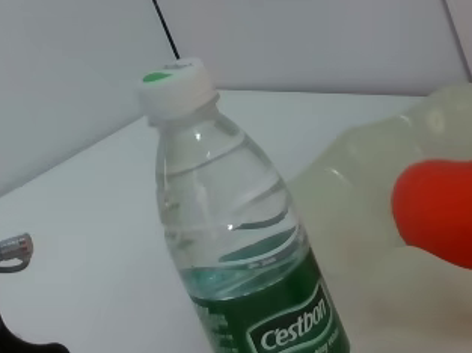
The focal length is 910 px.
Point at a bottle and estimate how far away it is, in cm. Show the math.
Position in the image: (248, 294)
Edge pixels: (181, 278), (303, 227)
Size in pixels = √((303 − 181)² + (278 − 227)²) = 132 px
Real size ≈ 5.8 cm
Distance from the camera = focal length × real size / size in pixels = 910 × 5.8 / 132 = 40.0 cm
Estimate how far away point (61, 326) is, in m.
0.62
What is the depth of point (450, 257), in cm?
44.9
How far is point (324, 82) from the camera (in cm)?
87.5
